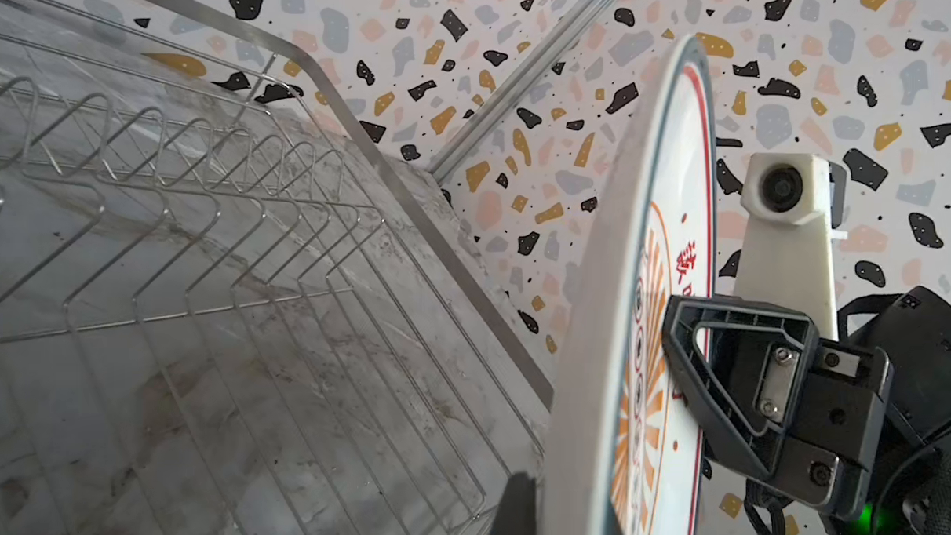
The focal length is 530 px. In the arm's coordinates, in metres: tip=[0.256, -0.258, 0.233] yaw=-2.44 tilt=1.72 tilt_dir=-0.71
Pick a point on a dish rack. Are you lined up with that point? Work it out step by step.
Dish rack: pixel (132, 199)
Spot straight below the gripper: below the picture
Gap right in the picture ~ -0.193 m
Gap up in the picture ~ 0.283 m
Picture right, in the arm's axes = (cos(yaw), sin(yaw)) = (cos(-2.44), sin(-2.44)) = (-0.764, -0.645)
Picture up, in the arm's axes = (-sin(yaw), cos(yaw)) = (0.645, -0.764)
Move = gap right * picture right + gap up * picture up = -0.193 * (-0.764, -0.645) + 0.283 * (0.645, -0.764) = (0.330, -0.092) m
Goal = tip + move = (0.256, -0.258) + (0.330, -0.092) = (0.586, -0.350) m
Length of the move = sqrt(0.330**2 + (-0.092)**2) = 0.343 m
Lined up (within 0.02 m)? 0.343 >= 0.02, so no
